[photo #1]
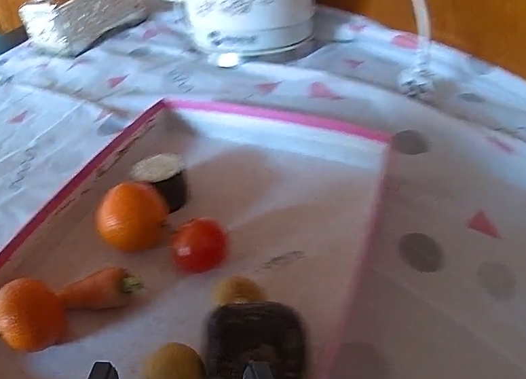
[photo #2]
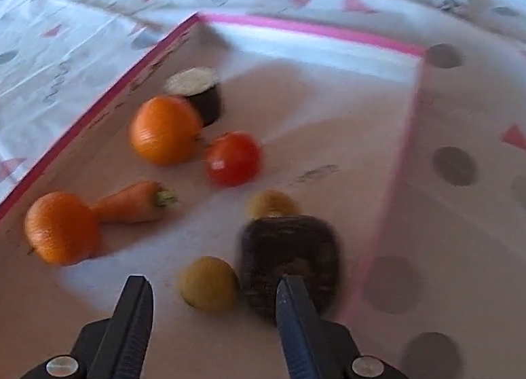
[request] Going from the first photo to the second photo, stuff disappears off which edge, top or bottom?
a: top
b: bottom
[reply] a
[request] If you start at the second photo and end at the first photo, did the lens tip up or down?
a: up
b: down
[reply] a
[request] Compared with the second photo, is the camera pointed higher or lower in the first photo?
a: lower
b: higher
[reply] b
